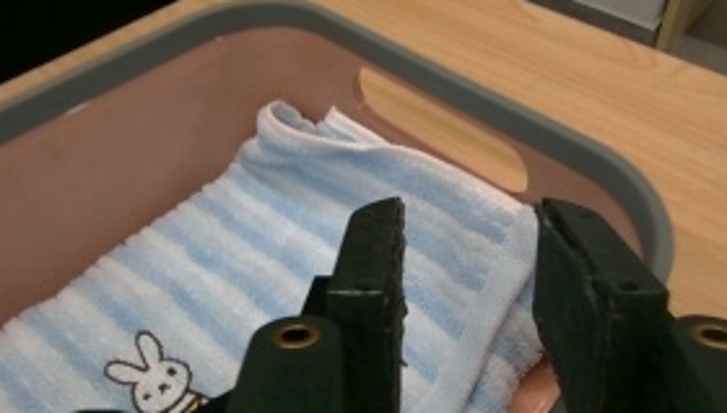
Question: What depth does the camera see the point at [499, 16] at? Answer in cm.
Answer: I'd say 36.9 centimetres.

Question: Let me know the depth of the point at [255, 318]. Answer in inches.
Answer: That's 8.5 inches.

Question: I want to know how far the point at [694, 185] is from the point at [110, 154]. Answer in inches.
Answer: It's about 10.1 inches.

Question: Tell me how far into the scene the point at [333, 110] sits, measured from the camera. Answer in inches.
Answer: Roughly 9.4 inches from the viewpoint.

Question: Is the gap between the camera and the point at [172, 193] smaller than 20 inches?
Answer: yes

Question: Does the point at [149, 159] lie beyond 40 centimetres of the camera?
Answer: no

